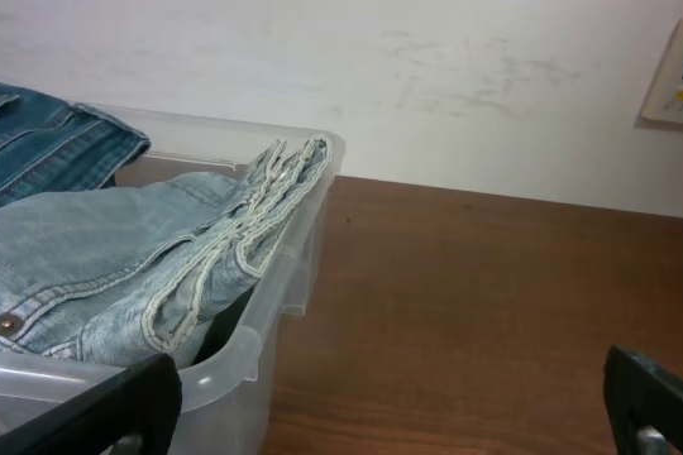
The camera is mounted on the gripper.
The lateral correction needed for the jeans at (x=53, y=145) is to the left.
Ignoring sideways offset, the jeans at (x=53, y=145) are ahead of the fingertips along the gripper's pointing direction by 23 centimetres.
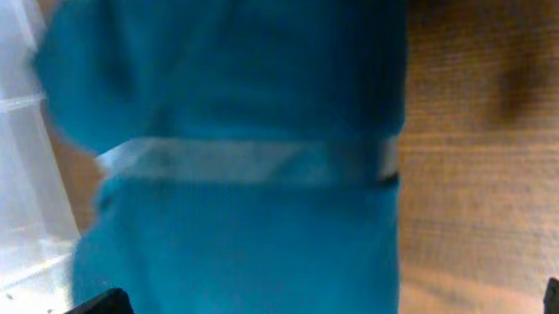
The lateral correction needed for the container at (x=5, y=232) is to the left.
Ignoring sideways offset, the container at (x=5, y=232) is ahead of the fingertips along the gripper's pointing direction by 22 centimetres.
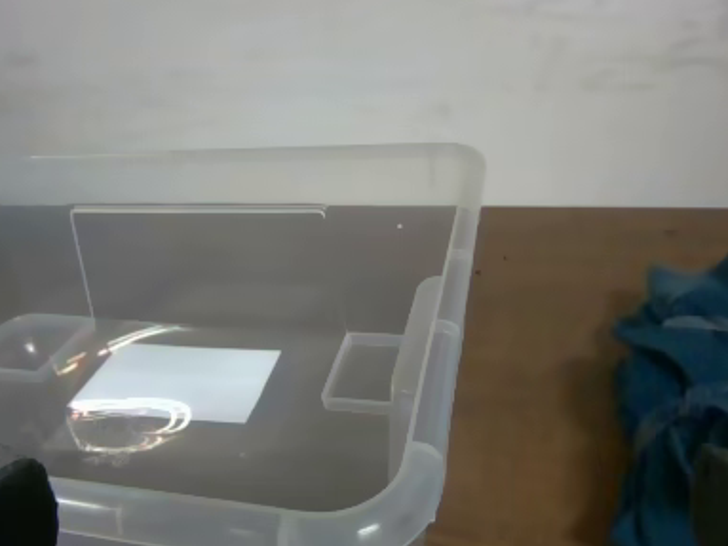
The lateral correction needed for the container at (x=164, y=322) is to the left.
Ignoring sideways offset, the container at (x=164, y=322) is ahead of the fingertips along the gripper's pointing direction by 34 centimetres.
